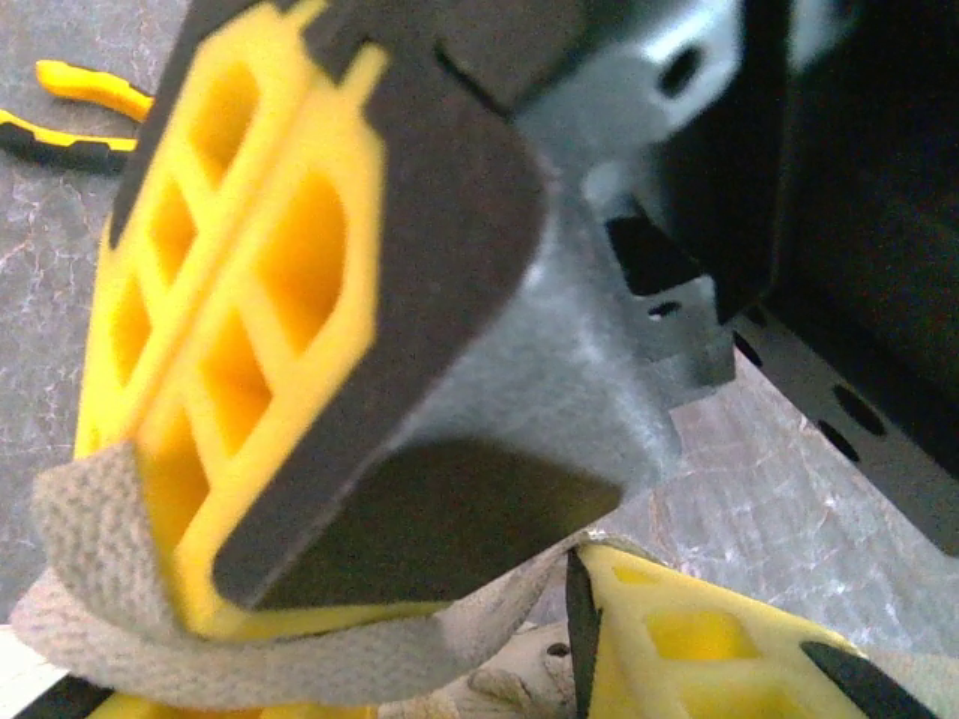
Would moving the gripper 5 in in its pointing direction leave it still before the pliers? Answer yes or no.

Yes.

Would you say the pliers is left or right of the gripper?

left

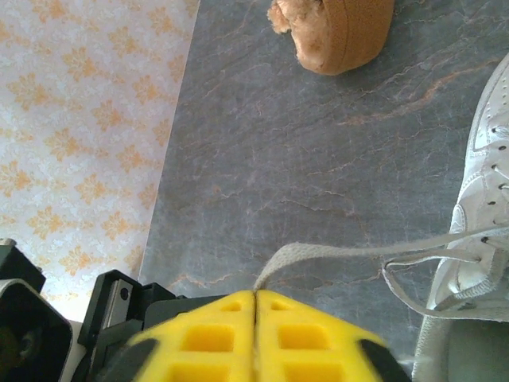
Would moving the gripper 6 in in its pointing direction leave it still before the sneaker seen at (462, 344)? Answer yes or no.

No.

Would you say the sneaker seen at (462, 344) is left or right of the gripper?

right

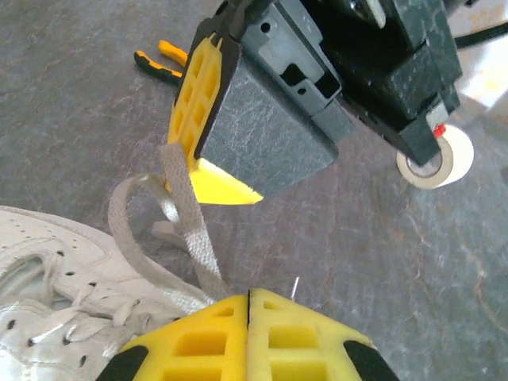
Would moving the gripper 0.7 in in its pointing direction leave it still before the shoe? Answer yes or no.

Yes.

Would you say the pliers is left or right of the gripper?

left

